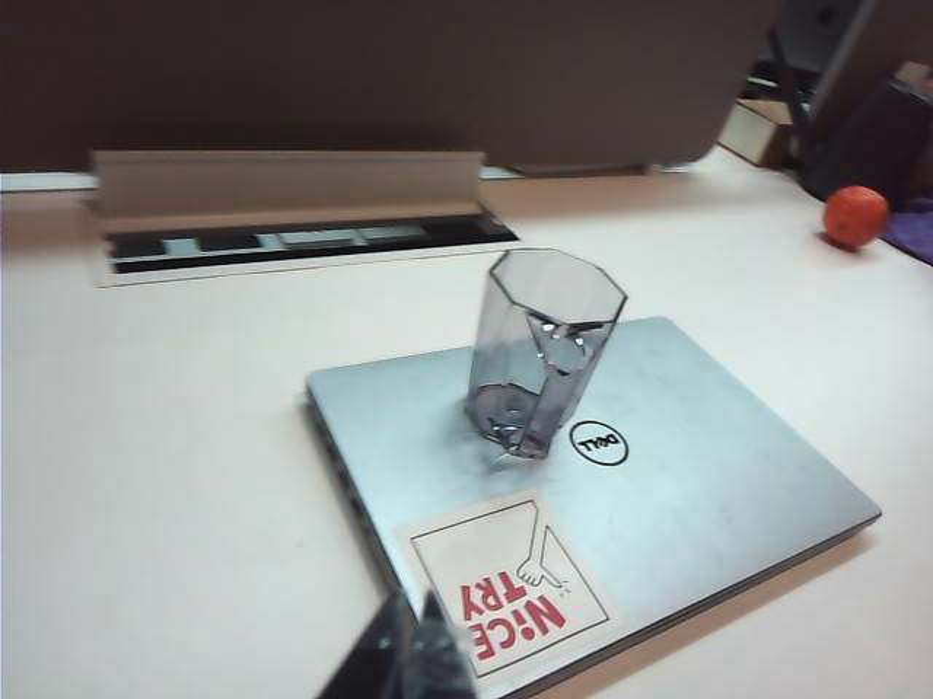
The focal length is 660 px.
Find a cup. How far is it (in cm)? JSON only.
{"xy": [543, 351], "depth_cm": 35.1}
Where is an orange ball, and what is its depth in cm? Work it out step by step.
Position in the image: (855, 216)
Opposite edges: (843, 250), (865, 186)
Size in pixels = sqrt((865 - 843)^2 + (250 - 186)^2) = 68 px
True size: about 8.4 cm
Depth = focal length * true size / size in pixels = 660 * 8.4 / 68 = 81.5 cm
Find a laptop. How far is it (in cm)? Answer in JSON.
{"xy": [699, 479], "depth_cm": 42.6}
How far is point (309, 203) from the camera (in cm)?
64.6
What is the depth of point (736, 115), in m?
1.118
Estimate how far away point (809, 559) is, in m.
0.418
